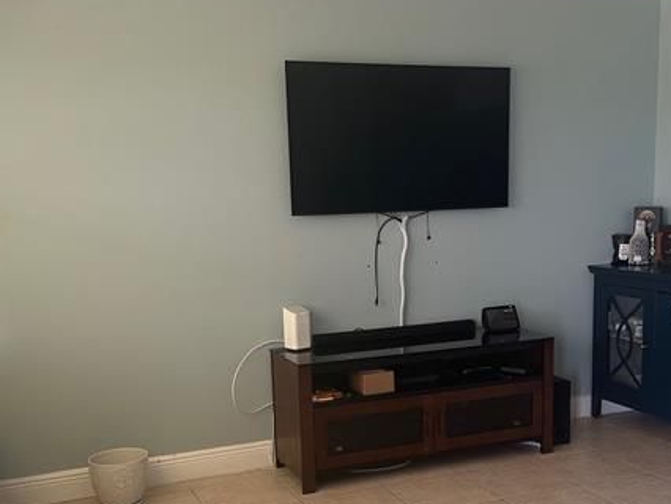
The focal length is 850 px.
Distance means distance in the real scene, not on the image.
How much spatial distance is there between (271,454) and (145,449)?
0.61 meters

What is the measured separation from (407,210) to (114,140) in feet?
4.64

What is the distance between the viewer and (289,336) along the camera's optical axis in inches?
156

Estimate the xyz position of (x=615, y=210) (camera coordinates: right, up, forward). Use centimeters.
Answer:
(158, 23, 477)

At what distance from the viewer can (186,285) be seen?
154 inches

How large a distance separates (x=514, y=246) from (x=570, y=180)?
0.50 metres

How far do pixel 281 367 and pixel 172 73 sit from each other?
54.6 inches

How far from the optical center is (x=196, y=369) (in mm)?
3965

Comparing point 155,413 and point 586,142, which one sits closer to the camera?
point 155,413

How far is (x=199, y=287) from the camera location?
3.94 m

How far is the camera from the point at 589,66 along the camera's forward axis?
465 cm

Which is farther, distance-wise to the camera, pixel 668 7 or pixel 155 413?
pixel 668 7

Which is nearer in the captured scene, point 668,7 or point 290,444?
point 290,444

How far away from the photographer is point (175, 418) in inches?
155

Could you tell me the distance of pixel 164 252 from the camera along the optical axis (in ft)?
12.7

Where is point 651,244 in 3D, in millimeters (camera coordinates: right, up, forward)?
(1736, 38, 4626)

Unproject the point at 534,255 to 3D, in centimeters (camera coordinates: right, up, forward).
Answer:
(108, -2, 459)

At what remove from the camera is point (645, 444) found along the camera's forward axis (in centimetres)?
424

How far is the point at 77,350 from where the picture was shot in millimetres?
3777

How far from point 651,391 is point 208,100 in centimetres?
262

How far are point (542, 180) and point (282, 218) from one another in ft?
4.84
